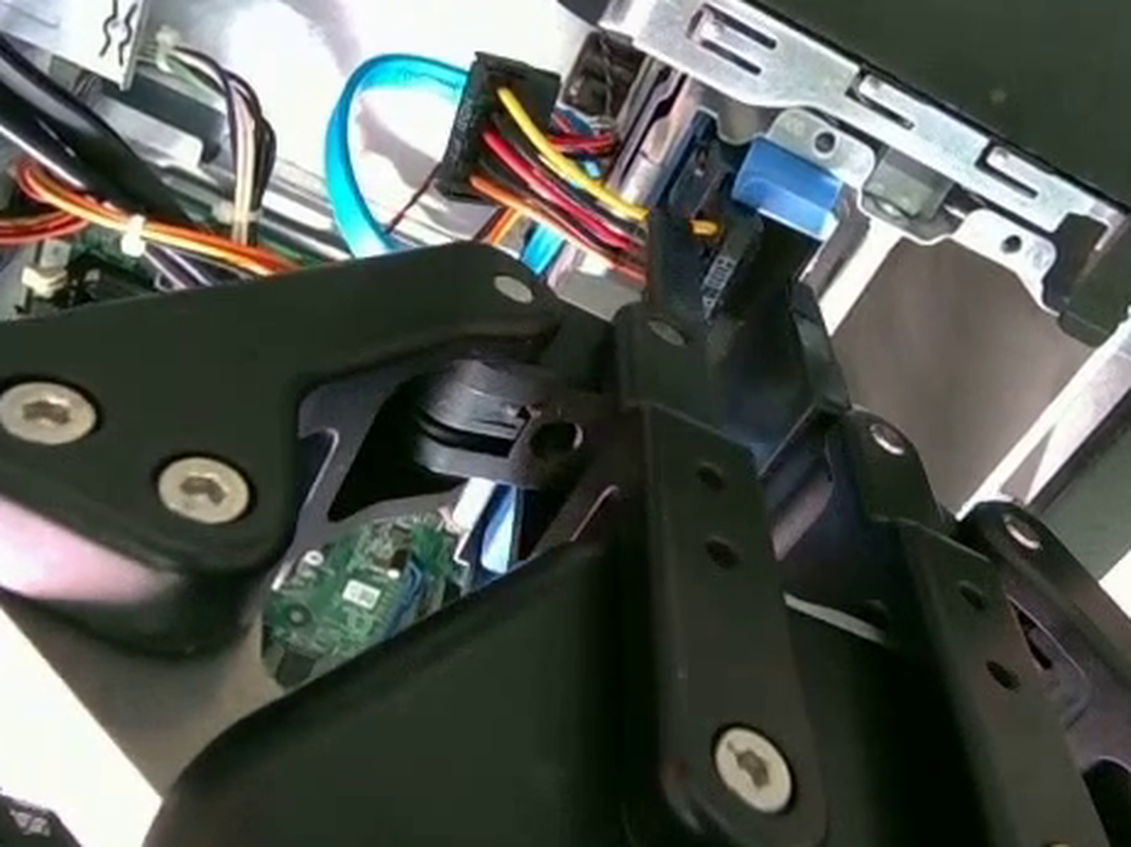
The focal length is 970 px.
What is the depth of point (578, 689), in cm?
7.4
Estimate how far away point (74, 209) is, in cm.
21.8
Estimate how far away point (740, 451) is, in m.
0.100
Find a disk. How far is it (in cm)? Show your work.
Location: (777, 182)
Edges: (740, 165), (834, 212)
Size in the image = sqrt((834 - 740)^2 + (212 - 165)^2) = 105 px
True size: about 1.6 cm
Depth = focal length * true size / size in the image = 970 * 1.6 / 105 = 14.8 cm
